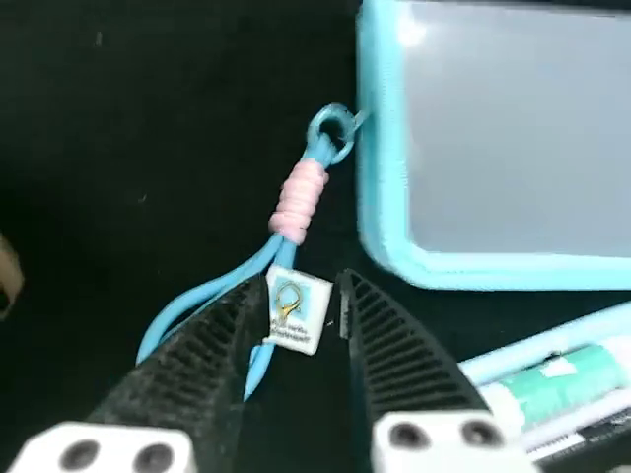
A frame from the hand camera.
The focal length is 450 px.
Operator: distance from camera to the pink wrap at (298, 197)? Tell me briefly.
Robot: About 19.9 cm.
Operator: Need to know how much deeper point (292, 374) is than point (179, 402). Tell me briefly.
Robot: It's 11.2 cm deeper.
Operator: Estimate the distance that separates point (491, 129) and the pink wrap at (298, 197). Tell me briefly.
Robot: About 10.3 cm apart.
Operator: Estimate, in the real 3D scene, the distance from point (292, 374) to point (351, 184). Tell me briefly.
Robot: Around 9.2 cm, point to point.
Operator: What is the depth value of point (455, 173)? Tell me briefly.
Robot: Looks like 21.5 cm.
Operator: How far is it from point (129, 321) over to point (179, 402)? Tell me briefly.
Robot: It comes to 11.6 cm.
Operator: Calculate the distance from point (455, 173) to point (576, 175). Tell me briefly.
Robot: I'd say 6.3 cm.
